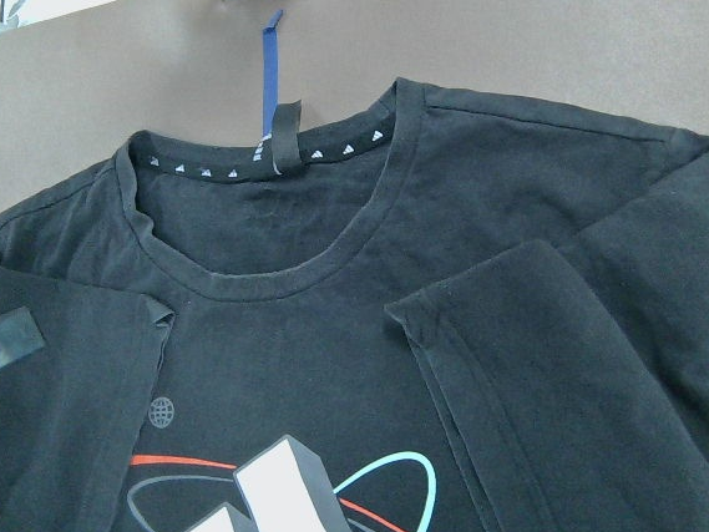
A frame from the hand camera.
Q1. Find the depth of the point at (327, 477).
(a) 303 mm (b) 523 mm (c) 176 mm
A1. (a) 303 mm

Q2. Please estimate how far the point at (327, 477) lies from the point at (128, 413).
(a) 130 mm (b) 220 mm (c) 76 mm
A2. (a) 130 mm

Q3. Is the point at (511, 314) set back farther from the camera than the point at (114, 421)?
(a) Yes (b) No
A3. (b) No

